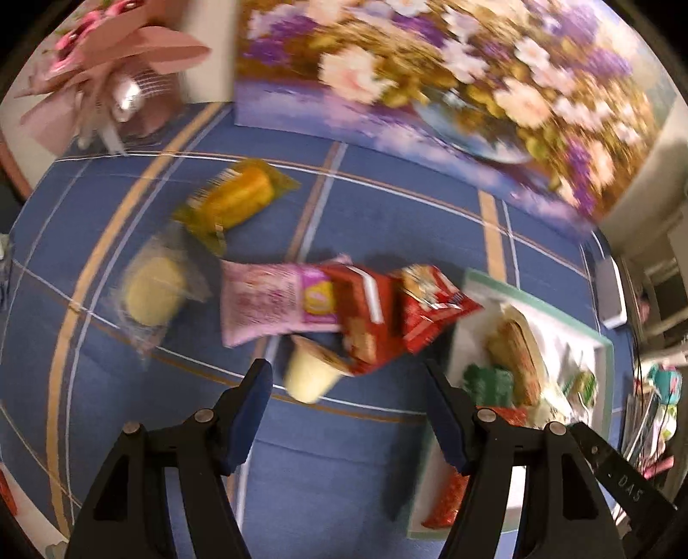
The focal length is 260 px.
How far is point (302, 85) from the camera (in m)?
0.242
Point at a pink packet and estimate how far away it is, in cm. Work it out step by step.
Position in the image: (263, 299)
Opposite edges: (270, 264), (281, 334)
Span in pixels = √((281 − 270)² + (334 − 264)²) = 71 px
True span ≈ 5.0 cm
Distance from the camera = focal length × true span / span in pixels = 260 × 5.0 / 71 = 18.3 cm
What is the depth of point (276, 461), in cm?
16.3
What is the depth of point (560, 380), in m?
0.219
